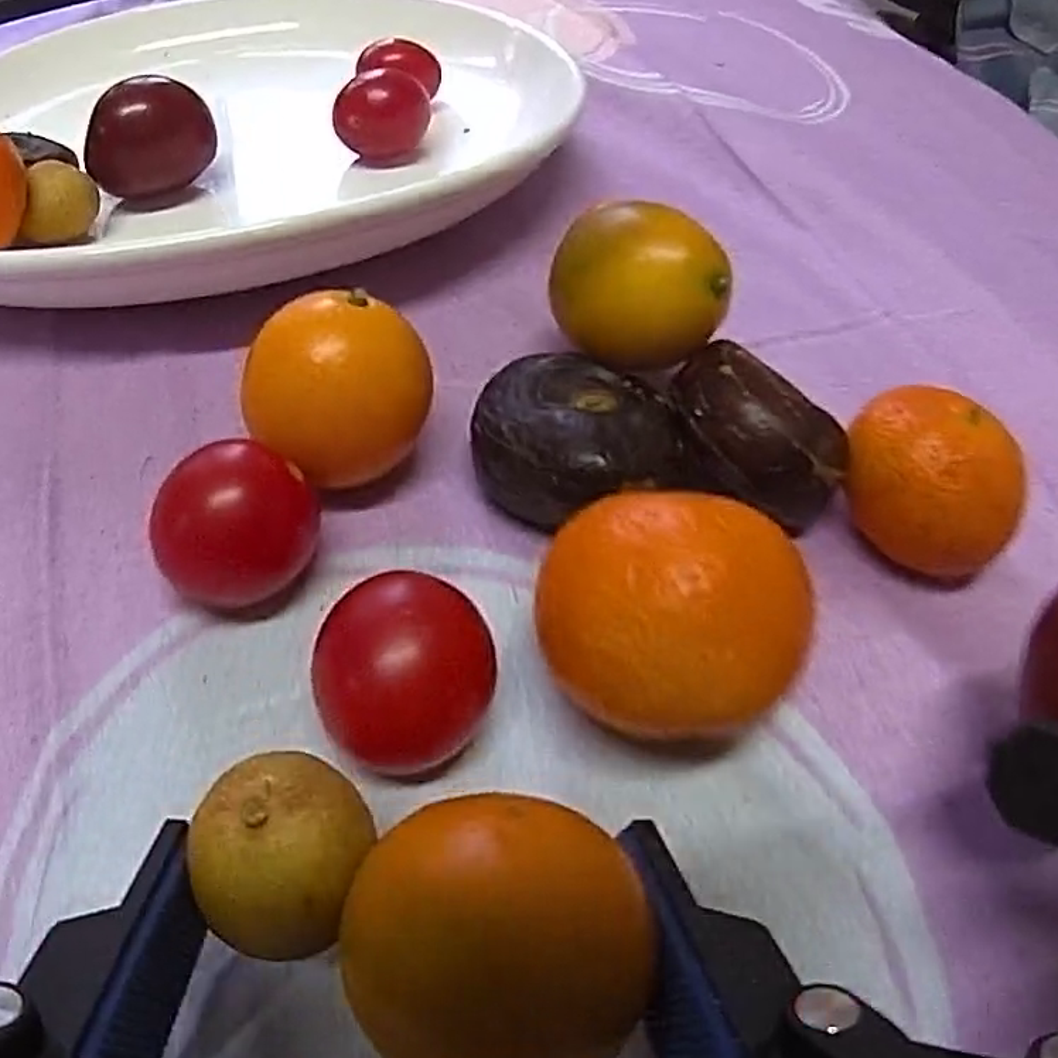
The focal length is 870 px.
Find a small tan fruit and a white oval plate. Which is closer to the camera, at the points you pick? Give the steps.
Small tan fruit: pixel (282, 856), depth ~ 10.1 cm
White oval plate: pixel (505, 163), depth ~ 19.6 cm
Depths: 10.1 < 19.6
Closer to the camera: small tan fruit
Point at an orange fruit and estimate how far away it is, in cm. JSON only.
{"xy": [498, 955], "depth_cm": 8.8}
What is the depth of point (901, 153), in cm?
28.2
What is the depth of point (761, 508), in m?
0.160
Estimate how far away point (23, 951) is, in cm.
12.4
